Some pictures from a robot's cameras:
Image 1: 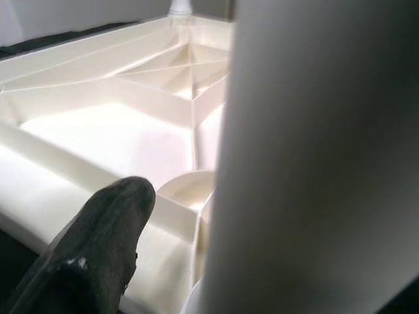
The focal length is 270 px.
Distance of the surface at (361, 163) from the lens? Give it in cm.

The distance from the camera to the surface at (361, 163) is 7.7 cm.

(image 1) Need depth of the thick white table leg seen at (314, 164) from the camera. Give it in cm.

The picture puts the thick white table leg seen at (314, 164) at a depth of 8.1 cm.

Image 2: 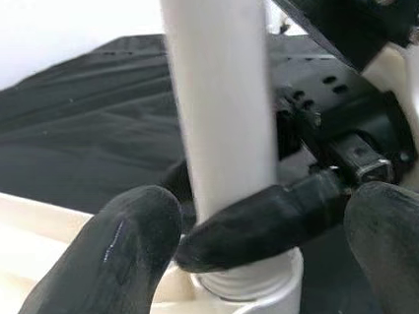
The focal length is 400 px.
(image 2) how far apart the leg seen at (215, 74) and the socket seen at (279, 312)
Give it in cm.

The actual distance between the leg seen at (215, 74) and the socket seen at (279, 312) is close to 11.3 cm.

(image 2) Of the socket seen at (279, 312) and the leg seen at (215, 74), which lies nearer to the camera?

Comparing the socket seen at (279, 312) and the leg seen at (215, 74), the smaller distance from the camera belongs to the leg.

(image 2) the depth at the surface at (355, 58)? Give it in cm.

The camera sees the surface at (355, 58) at a depth of 13.0 cm.

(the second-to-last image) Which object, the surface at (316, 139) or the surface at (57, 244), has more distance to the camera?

Comparing the surface at (57, 244) and the surface at (316, 139), the more distant object is the surface at (316, 139).

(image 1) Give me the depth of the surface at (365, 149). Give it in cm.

The estimated depth of the surface at (365, 149) from the camera is 7.6 cm.

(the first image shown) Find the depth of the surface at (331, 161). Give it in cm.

Seen from the camera, the surface at (331, 161) lies at a depth of 7.9 cm.

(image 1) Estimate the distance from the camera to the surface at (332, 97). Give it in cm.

The surface at (332, 97) sits 7.4 cm from the camera.

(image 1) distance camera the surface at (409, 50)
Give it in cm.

Looking through the camera, the surface at (409, 50) is about 7.5 cm away.

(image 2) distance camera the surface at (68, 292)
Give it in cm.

The distance between the camera and the surface at (68, 292) comes out to 6.1 cm.

